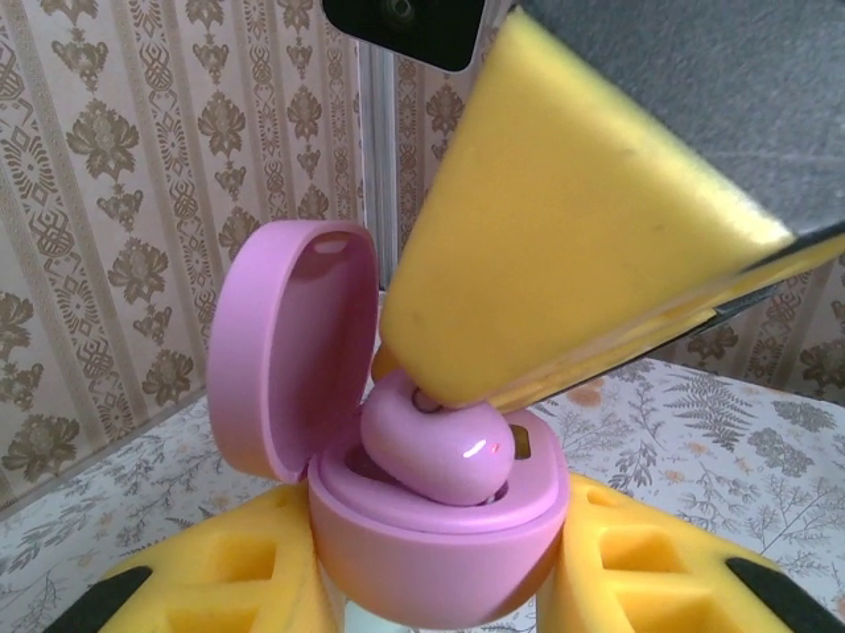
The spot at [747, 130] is 362 millimetres above the work surface.
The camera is 368 millimetres above the work surface.
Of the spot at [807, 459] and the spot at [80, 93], the spot at [807, 459] is lower.
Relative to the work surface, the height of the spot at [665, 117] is 363 millimetres.
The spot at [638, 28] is 371 millimetres above the work surface.
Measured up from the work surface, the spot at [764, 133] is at 362 millimetres.
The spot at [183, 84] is 339 millimetres above the work surface.
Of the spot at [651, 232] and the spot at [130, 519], the spot at [651, 232] is higher.
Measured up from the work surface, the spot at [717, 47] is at 369 millimetres.
